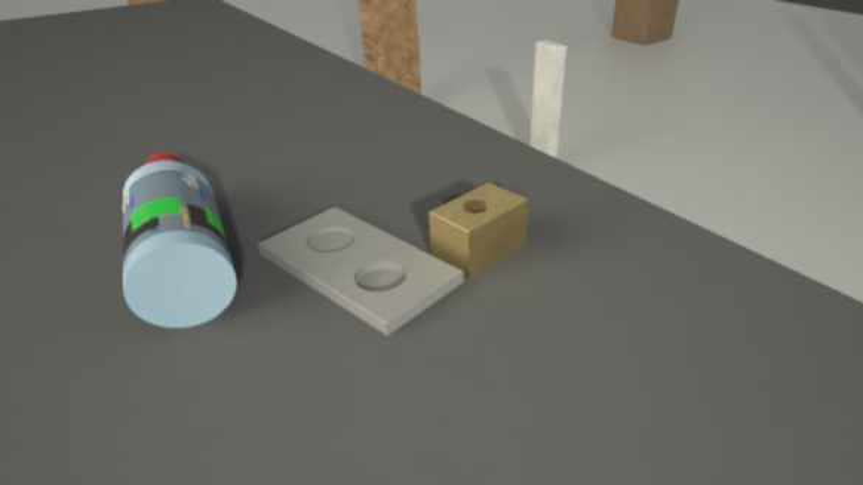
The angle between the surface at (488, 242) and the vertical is 0 deg.
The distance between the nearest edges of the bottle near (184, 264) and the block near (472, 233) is 5.1 inches.
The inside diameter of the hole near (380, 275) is 1.4 inches.
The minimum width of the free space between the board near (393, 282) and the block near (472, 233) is 0.2 inches.
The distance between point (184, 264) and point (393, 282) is 5.0 inches.
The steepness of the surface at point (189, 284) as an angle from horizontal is 90 deg.
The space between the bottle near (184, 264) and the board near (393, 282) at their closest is 0.9 inches.
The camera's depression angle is 33 deg.
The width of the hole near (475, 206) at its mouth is 0.7 inches.
